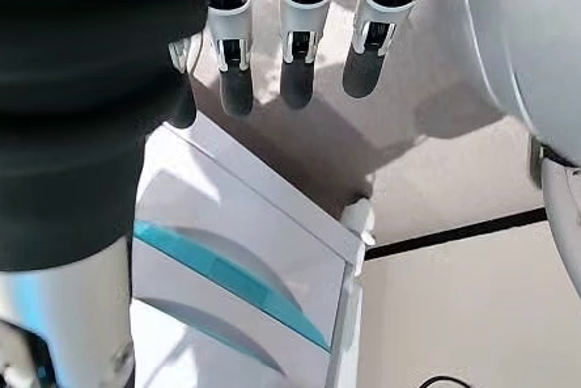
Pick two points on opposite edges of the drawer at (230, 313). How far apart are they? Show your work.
Real size ≈ 7.1 cm
Edge pixels: (216, 339), (239, 298)
Size in pixels = √((239 - 216)² + (339 - 298)²) = 47 px
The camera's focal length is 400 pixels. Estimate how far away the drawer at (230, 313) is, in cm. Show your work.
Distance = focal length · real size / size in pixels = 400 · 7.1 / 47 = 60.4 cm
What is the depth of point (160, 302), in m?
0.56
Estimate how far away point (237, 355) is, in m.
0.61
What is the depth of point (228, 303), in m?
0.63
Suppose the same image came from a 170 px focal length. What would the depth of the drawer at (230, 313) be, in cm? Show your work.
Distance = focal length · real size / size in pixels = 170 · 7.1 / 47 = 25.7 cm
